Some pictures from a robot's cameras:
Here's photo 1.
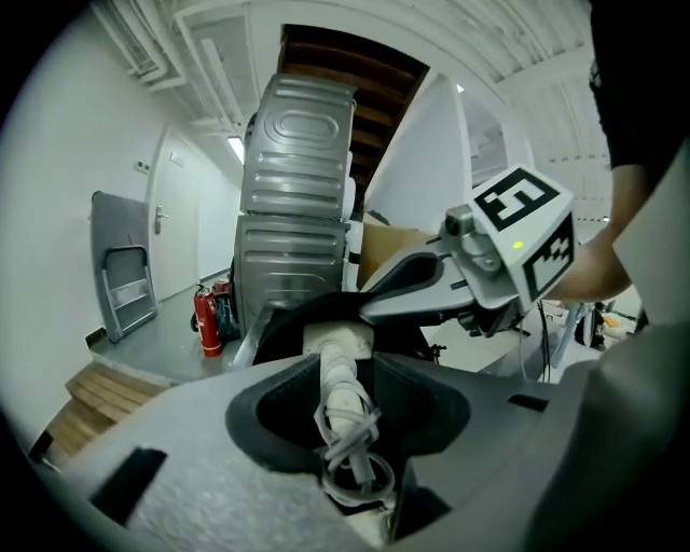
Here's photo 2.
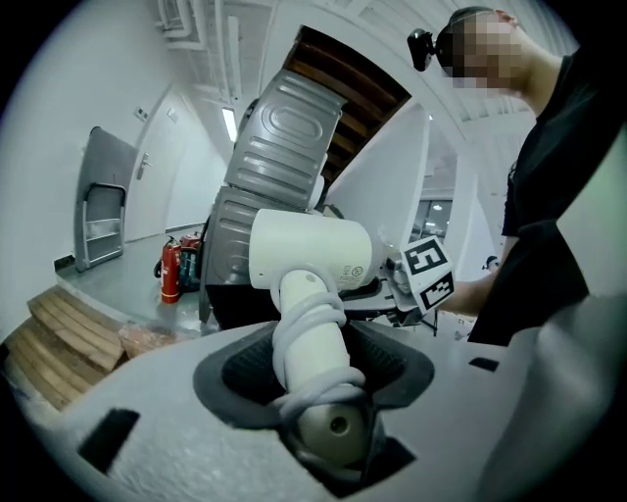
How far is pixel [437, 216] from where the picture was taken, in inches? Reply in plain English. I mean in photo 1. I'd say 45.5 inches.
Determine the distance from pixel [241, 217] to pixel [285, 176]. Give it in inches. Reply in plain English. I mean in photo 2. roughly 12.6 inches
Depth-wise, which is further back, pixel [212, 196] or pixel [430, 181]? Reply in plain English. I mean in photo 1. That's pixel [212, 196].
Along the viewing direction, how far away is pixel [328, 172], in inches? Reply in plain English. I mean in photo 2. Pixel [328, 172] sits about 86.8 inches away.
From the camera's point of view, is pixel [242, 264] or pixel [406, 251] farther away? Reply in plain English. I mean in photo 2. My answer is pixel [242, 264].
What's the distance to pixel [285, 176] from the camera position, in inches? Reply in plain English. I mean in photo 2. Around 29.3 inches.
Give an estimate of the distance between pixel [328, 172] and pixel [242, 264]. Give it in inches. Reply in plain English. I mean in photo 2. Straight line: 81.1 inches.
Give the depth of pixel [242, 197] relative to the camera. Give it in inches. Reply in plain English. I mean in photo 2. I'd say 27.5 inches.
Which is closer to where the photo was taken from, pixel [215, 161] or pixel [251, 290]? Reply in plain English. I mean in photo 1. Pixel [251, 290], it seems.
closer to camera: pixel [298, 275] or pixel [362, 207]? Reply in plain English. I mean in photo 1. Pixel [298, 275], I think.
